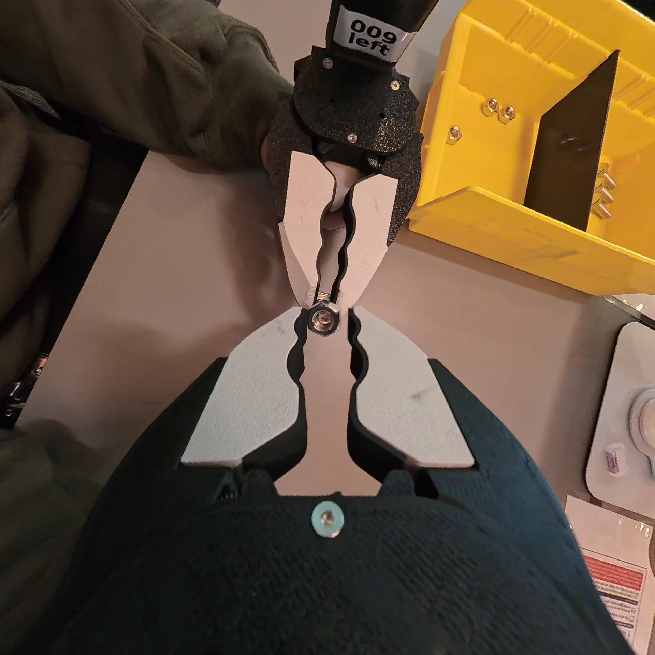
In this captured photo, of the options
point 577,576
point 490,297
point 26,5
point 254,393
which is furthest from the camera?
point 490,297

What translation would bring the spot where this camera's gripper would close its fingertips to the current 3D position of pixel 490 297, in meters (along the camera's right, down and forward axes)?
(0.187, -0.026, 0.170)

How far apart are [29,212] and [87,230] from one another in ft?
0.149

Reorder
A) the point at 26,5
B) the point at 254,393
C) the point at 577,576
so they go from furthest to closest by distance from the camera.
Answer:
1. the point at 26,5
2. the point at 254,393
3. the point at 577,576

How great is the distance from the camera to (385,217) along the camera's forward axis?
0.164 meters

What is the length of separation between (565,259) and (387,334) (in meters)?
0.272

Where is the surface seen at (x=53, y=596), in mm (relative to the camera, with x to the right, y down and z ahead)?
(-155, 152, 155)

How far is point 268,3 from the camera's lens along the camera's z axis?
27.3 centimetres

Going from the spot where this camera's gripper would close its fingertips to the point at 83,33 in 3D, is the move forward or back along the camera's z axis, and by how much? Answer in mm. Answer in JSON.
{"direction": "forward", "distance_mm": 44}

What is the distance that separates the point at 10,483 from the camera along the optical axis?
155 millimetres

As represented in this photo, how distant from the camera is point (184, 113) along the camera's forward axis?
207mm

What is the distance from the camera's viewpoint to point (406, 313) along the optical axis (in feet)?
0.957

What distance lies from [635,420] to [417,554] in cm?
47.6

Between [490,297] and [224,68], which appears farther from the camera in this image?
[490,297]

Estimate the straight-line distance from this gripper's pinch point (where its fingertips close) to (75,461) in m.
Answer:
0.246

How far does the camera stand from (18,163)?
19.3 centimetres

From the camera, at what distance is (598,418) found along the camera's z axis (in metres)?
0.334

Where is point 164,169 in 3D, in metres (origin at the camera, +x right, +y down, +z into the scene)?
(-0.146, -0.142, 0.247)

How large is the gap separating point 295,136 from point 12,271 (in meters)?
0.231

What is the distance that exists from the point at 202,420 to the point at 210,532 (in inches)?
1.18

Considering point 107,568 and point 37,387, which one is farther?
point 37,387

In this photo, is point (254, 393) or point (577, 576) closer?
point (577, 576)

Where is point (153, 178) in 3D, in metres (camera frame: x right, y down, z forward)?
(-0.155, -0.132, 0.244)

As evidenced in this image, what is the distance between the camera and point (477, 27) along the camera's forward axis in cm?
26.3

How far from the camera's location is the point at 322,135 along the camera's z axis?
0.153m

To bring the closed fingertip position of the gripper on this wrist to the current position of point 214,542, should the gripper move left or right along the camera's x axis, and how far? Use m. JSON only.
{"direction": "left", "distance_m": 0.019}
